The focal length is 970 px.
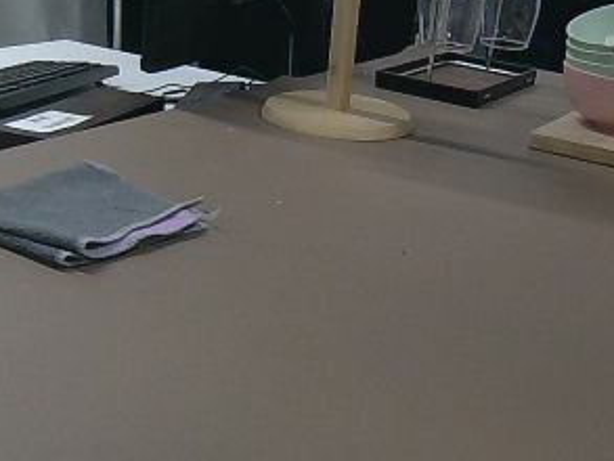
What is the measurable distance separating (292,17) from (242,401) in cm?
86.6

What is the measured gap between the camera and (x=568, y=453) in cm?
42.1

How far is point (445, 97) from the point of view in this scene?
1106 millimetres

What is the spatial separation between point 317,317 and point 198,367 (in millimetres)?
88

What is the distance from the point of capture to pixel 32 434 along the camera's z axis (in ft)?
1.362

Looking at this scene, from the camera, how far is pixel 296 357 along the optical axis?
0.493 meters

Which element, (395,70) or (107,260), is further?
(395,70)

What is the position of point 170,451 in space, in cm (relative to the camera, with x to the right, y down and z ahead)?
(-5.6, 9.2, 40.8)

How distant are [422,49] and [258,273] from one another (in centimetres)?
83.4

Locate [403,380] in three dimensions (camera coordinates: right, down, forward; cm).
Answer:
(4.8, 7.4, 47.8)

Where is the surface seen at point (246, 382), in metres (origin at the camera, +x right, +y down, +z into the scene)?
(-0.029, 0.073, 0.467)

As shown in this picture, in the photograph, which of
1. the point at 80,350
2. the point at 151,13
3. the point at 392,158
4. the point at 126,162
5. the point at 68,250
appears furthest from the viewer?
the point at 151,13

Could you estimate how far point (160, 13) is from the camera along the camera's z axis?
977 millimetres

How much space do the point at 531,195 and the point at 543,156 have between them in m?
0.138

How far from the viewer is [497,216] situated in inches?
28.76

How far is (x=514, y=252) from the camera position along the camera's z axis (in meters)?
0.659

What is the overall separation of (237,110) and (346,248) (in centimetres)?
36.7

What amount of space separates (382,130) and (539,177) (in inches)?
6.40

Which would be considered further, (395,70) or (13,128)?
(395,70)

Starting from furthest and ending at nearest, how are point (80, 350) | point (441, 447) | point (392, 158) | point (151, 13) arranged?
point (151, 13) > point (392, 158) > point (80, 350) > point (441, 447)

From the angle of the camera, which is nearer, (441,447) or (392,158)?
(441,447)

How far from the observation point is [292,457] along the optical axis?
0.407 meters

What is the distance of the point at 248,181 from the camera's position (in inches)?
30.24
